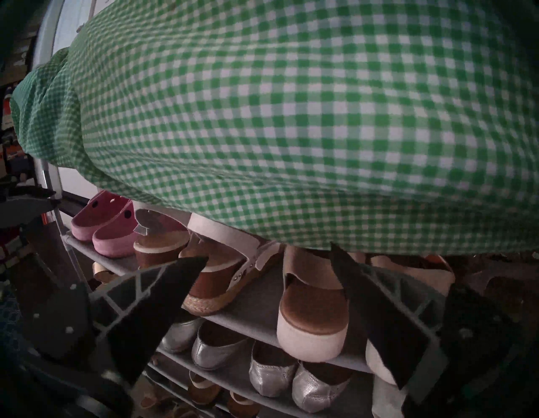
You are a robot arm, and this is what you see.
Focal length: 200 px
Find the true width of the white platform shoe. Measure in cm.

About 6.2 cm.

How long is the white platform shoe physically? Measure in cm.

9.5 cm or so.

